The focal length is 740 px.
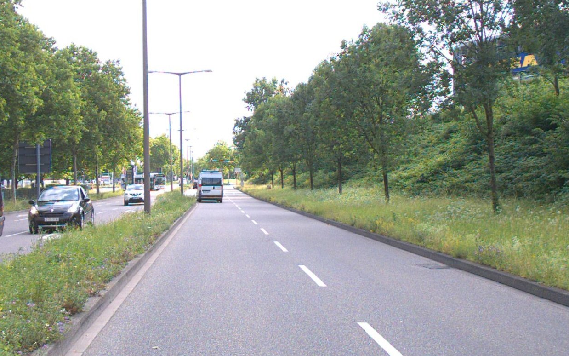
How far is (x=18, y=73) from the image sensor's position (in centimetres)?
3697

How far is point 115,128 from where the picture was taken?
7846 centimetres

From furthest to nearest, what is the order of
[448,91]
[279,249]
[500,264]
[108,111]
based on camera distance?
[108,111] → [448,91] → [279,249] → [500,264]

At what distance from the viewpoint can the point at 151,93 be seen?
2686cm

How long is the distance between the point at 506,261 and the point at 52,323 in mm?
8363

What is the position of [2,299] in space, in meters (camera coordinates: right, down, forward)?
(-2.96, 1.21, 7.59)

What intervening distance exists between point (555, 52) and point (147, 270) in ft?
64.6

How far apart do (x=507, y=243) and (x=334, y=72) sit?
84.0ft

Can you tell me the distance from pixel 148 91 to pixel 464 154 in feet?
67.2

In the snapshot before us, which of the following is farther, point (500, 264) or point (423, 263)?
point (423, 263)

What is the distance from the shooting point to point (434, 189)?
1529 inches

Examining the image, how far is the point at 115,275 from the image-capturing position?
10.7m

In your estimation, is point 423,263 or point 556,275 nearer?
point 556,275

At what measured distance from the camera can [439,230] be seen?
58.9 feet

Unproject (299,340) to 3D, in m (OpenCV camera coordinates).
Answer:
(0.15, 1.55, 7.47)

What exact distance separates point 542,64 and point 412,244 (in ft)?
54.2

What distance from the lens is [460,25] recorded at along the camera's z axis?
76.6 feet

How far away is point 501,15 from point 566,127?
19.2 ft

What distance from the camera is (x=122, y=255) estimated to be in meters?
13.1

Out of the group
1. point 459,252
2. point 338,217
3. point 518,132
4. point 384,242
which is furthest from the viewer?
point 518,132

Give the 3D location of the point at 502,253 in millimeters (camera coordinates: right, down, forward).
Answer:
(3911, 1298, 13704)

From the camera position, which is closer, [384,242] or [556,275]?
[556,275]

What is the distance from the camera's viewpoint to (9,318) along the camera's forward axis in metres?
6.17
